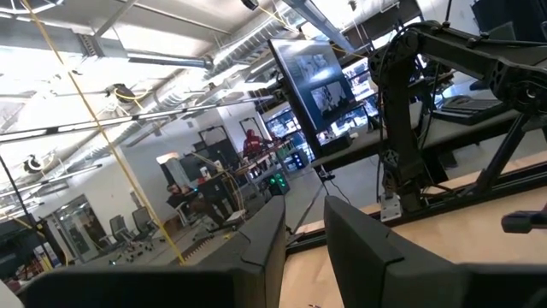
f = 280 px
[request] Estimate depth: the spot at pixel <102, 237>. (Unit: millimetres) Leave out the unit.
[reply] 5032
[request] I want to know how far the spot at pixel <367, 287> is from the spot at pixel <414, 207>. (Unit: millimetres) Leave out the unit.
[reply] 688
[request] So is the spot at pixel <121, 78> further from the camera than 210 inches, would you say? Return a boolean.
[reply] False
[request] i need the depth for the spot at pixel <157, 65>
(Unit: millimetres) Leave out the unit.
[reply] 3792
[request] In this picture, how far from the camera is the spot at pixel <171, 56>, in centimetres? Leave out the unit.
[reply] 387.6
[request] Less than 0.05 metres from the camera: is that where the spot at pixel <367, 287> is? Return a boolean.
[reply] False
